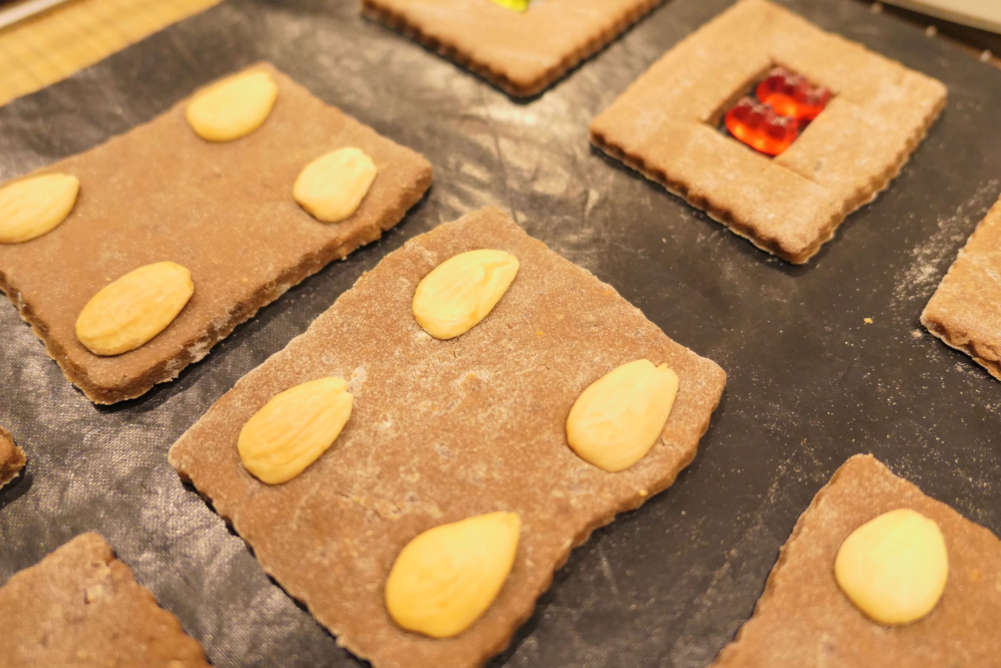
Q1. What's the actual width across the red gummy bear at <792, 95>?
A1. 1 cm

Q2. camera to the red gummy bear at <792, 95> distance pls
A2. 18 cm

